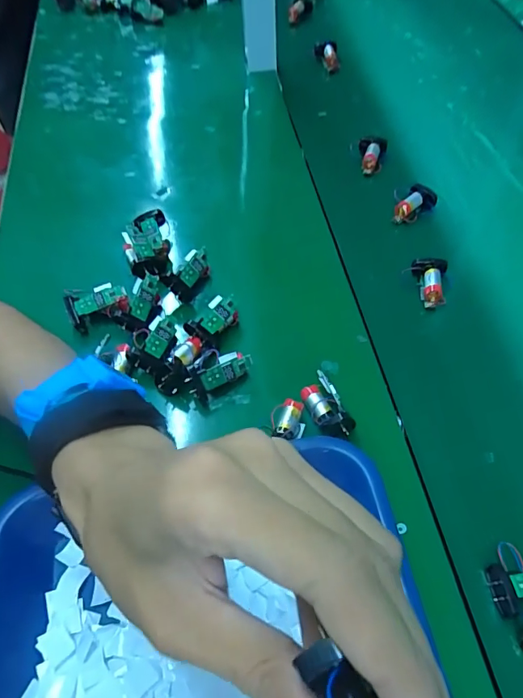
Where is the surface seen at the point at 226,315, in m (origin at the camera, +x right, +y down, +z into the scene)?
(-0.029, -0.024, 0.400)

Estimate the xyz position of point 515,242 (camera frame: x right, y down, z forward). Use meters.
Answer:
(0.276, -0.108, 0.507)

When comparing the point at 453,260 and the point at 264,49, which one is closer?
the point at 453,260

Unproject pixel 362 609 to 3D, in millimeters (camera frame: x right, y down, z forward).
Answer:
(22, 57, 91)

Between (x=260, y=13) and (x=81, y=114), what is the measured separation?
44.0 centimetres

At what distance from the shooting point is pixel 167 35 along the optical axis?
2.643 feet

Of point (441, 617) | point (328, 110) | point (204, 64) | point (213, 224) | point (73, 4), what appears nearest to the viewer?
point (441, 617)

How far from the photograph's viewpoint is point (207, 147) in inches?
23.78

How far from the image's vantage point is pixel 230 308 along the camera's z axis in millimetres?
402

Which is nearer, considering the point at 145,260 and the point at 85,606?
the point at 85,606

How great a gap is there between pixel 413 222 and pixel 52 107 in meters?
0.484

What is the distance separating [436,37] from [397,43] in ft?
0.270

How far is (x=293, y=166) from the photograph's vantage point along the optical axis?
594mm

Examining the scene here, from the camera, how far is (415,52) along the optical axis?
2.446 ft

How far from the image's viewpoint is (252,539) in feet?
0.334

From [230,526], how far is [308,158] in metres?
0.583

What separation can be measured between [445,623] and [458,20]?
0.910m

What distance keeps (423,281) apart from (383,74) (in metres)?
0.401

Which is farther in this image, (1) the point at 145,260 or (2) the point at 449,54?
(2) the point at 449,54

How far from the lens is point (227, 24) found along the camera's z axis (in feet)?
2.709

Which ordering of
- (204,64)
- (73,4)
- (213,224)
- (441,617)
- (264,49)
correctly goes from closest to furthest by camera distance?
(441,617), (213,224), (204,64), (73,4), (264,49)

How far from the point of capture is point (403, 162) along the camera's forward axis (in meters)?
0.589

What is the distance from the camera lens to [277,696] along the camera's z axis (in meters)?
0.103
